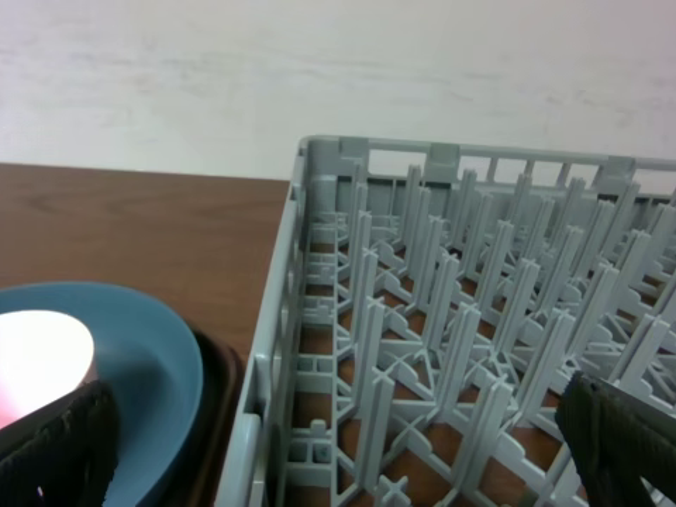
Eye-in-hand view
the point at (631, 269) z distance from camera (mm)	359
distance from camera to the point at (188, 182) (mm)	586
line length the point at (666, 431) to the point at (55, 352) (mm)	243
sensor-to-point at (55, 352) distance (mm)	222
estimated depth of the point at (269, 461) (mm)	201
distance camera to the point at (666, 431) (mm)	69
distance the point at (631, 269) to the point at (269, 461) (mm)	315
